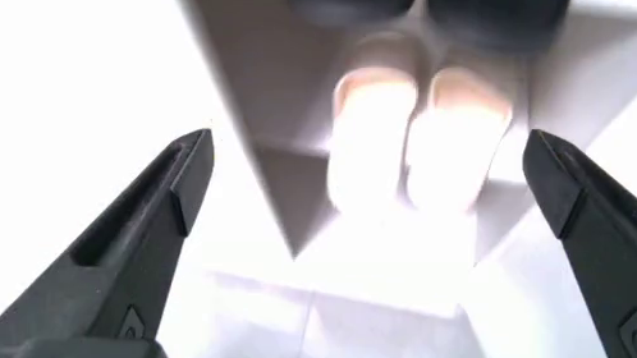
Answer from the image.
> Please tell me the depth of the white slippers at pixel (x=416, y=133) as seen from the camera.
about 0.483m
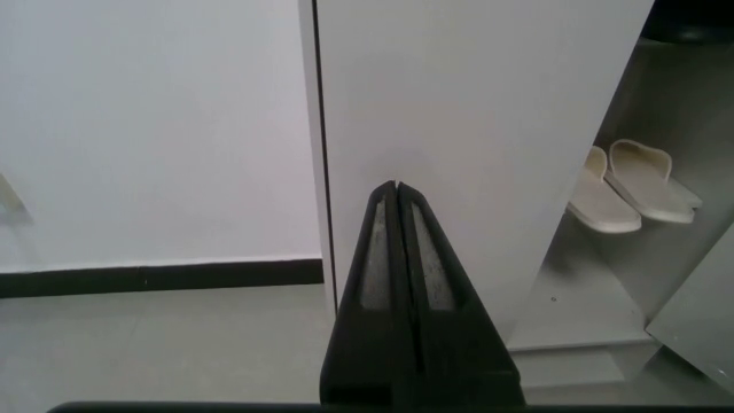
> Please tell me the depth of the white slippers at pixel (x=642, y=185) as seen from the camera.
about 0.546m
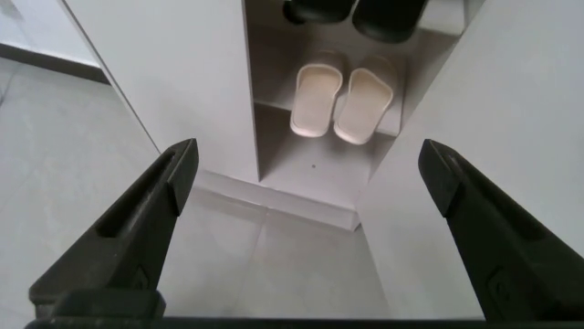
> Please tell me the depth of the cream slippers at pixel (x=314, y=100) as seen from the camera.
about 0.637m
